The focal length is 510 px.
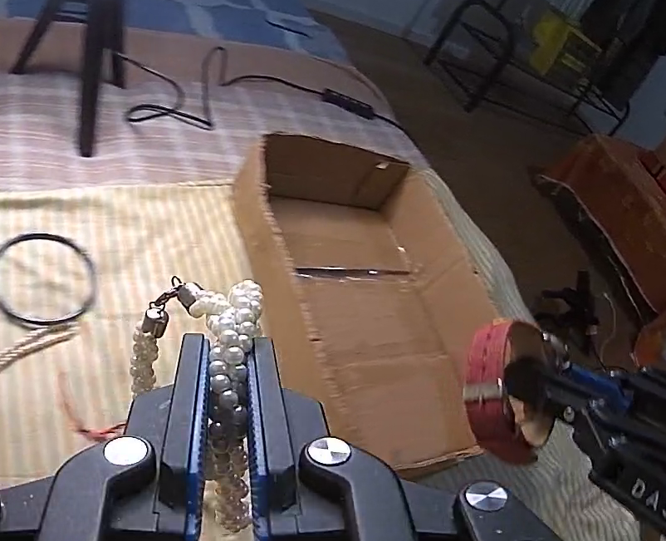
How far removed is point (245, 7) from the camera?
73.1 centimetres

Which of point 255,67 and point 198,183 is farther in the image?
point 255,67

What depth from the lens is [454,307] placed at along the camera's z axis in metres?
0.418

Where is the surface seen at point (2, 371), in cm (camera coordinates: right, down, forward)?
(-17.4, 5.9, 23.2)

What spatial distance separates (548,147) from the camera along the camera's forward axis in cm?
213.7

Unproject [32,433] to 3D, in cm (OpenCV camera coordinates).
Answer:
(-15.0, 8.9, 22.3)

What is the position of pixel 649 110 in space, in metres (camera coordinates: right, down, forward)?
(2.122, -0.938, 2.752)

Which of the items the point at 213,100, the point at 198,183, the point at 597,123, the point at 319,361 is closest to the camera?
the point at 319,361

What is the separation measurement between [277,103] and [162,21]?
0.694 ft

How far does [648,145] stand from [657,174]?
145.1cm

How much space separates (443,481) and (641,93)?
11.056 ft

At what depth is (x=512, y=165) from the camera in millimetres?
1755

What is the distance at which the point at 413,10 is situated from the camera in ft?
6.709

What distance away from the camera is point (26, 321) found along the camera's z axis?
0.255 meters

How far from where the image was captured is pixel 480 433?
7.37 inches

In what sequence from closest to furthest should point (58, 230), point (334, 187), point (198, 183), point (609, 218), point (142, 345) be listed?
point (142, 345)
point (58, 230)
point (198, 183)
point (334, 187)
point (609, 218)

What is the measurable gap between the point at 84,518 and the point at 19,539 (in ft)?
0.040

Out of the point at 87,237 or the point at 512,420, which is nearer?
the point at 512,420

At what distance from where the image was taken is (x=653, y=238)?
1441mm

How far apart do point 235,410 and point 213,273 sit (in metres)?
0.245

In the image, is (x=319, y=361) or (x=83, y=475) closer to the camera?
(x=83, y=475)

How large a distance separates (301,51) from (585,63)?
1.980 m

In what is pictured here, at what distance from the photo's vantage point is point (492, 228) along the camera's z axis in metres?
1.378
